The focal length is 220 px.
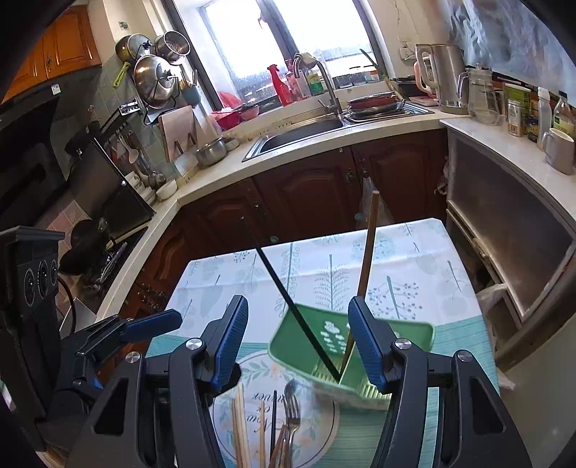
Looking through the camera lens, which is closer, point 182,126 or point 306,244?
point 306,244

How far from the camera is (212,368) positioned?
0.063 m

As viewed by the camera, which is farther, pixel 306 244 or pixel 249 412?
pixel 306 244

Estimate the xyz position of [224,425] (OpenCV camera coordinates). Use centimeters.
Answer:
(-11.4, 28.0, 24.8)

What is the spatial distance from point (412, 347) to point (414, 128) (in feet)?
2.380

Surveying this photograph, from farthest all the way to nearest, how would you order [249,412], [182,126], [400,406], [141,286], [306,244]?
[182,126] > [141,286] > [306,244] > [249,412] > [400,406]

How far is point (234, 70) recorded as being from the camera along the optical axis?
3.131 ft

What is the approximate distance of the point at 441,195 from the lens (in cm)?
70.3

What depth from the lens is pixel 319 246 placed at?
1.519 ft

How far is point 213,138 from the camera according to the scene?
108.1 centimetres

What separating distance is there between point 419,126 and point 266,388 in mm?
793

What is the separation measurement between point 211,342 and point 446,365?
89 mm

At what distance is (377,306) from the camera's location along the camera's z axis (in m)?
0.324

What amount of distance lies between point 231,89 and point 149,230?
0.964 metres

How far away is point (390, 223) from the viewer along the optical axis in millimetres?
782

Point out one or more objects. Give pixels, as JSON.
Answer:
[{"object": "wooden chopstick", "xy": [367, 266]}, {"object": "black chopstick", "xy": [288, 299]}]

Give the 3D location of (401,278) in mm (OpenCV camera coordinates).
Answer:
(176, 53, 342)

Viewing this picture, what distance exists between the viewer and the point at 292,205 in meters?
0.781
